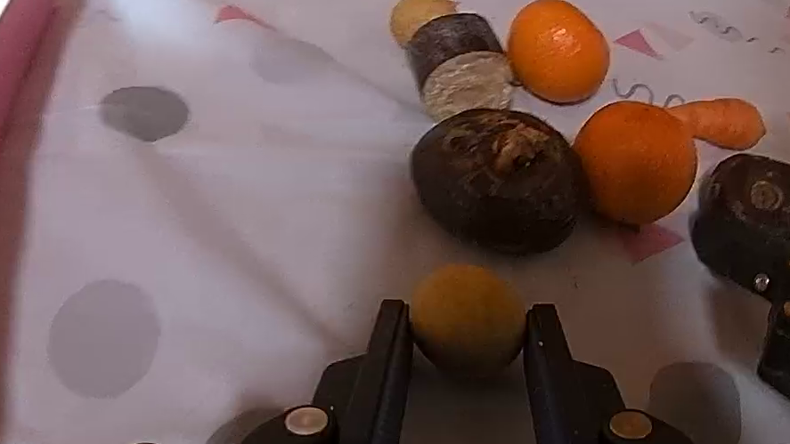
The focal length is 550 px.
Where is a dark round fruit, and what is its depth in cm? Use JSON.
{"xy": [501, 181], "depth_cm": 13.8}
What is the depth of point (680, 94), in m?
0.228
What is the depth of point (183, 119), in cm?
15.5
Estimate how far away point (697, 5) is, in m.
0.298
